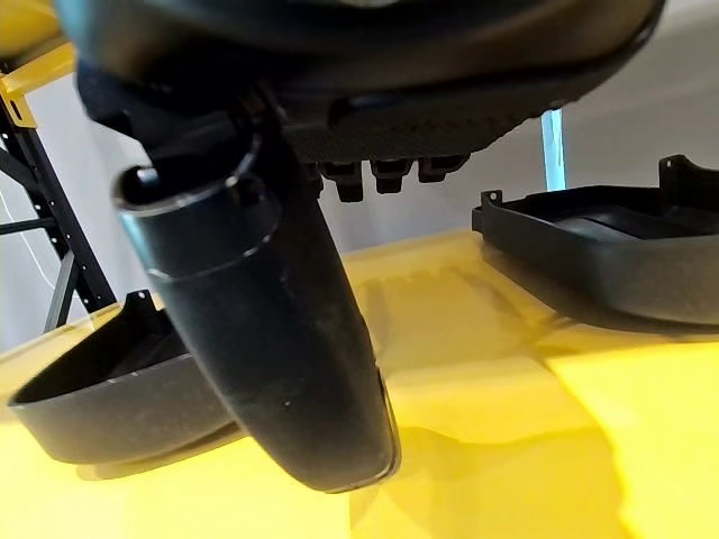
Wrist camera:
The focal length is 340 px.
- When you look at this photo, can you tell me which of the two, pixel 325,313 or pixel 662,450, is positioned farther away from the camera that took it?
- Pixel 662,450
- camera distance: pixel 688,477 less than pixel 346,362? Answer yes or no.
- No
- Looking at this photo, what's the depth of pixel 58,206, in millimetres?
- 650 millimetres
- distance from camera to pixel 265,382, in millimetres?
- 66 millimetres
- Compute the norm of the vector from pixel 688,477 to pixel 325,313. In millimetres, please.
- 133 millimetres
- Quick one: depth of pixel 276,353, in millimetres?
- 64 millimetres
